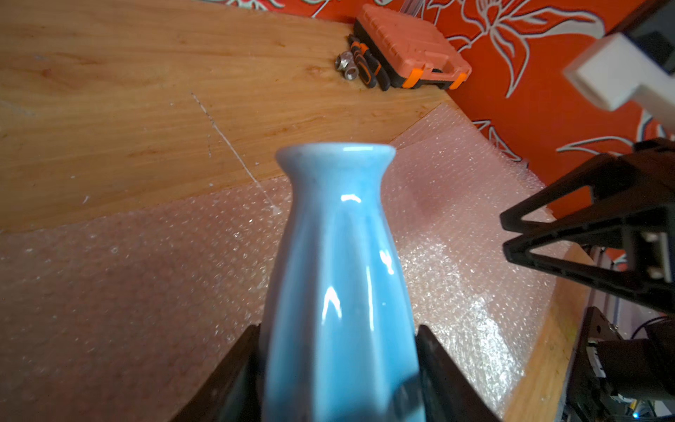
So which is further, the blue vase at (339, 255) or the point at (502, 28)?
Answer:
the point at (502, 28)
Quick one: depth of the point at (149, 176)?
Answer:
216 millimetres
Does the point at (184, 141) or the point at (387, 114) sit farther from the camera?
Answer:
the point at (387, 114)
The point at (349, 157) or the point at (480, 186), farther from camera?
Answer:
the point at (480, 186)
